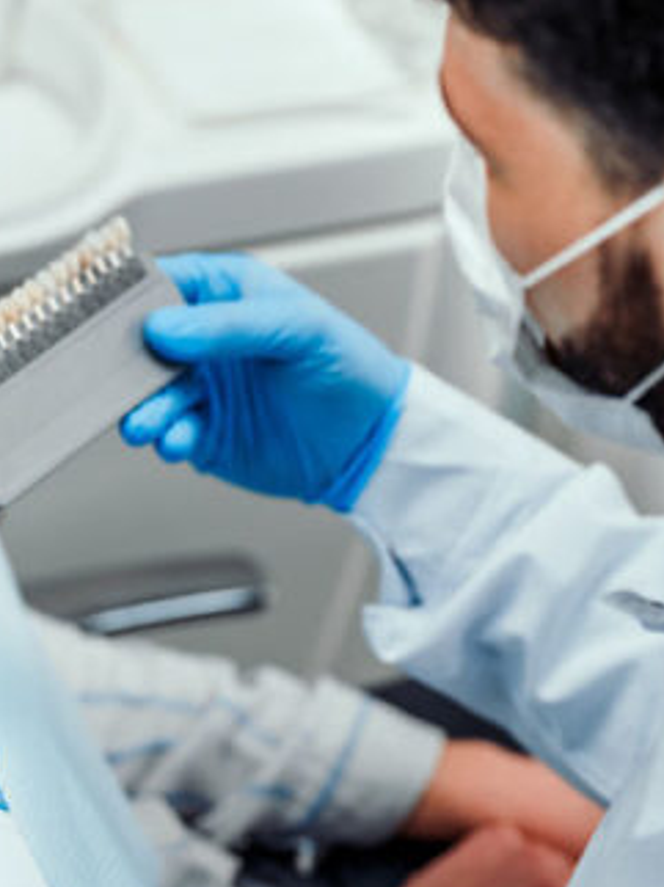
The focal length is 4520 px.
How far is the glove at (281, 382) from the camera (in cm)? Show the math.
Endpoints: (143, 330), (404, 399)
Actual span ≈ 11.1 cm
Apparent span = √((404 - 143)² + (399 - 330)²) = 270 px
Depth = focal length × actual span / apparent span = 4520 × 11.1 / 270 = 185.8 cm
